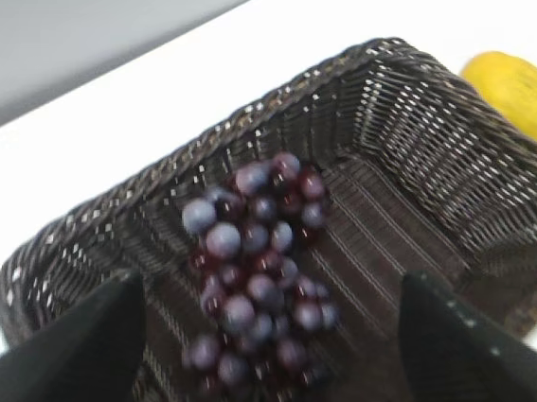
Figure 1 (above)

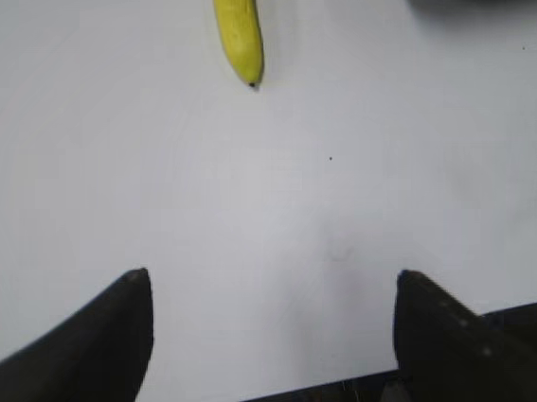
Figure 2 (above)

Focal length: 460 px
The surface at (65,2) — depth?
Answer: Approx. 396 millimetres
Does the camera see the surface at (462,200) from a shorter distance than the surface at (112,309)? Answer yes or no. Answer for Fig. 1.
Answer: No
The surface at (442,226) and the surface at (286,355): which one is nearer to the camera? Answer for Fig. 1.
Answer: The surface at (286,355)
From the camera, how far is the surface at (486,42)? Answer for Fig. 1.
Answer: Approx. 427 millimetres
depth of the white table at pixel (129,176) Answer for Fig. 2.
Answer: Approx. 372 millimetres
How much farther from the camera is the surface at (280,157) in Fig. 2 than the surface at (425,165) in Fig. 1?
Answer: 49 millimetres
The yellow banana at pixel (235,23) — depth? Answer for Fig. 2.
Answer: Approx. 347 millimetres
